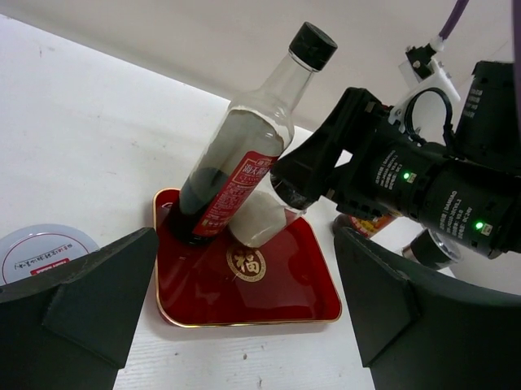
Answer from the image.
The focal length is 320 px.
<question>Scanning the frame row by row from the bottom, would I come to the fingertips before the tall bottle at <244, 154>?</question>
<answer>Yes</answer>
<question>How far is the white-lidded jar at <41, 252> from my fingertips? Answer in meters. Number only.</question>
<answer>0.128</answer>
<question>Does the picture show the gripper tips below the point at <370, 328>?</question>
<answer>No</answer>
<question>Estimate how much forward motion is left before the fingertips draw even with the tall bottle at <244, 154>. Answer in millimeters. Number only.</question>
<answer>121</answer>
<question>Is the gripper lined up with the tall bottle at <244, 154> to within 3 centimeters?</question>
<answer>No</answer>
